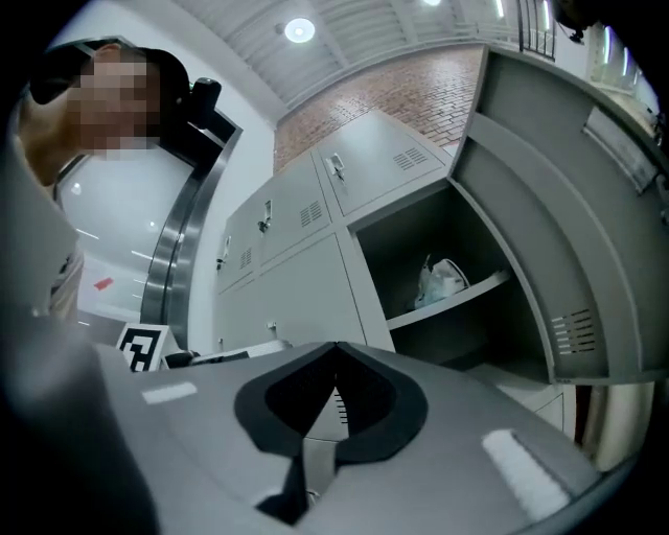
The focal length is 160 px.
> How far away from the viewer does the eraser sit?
Not found.
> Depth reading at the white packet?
264 mm.
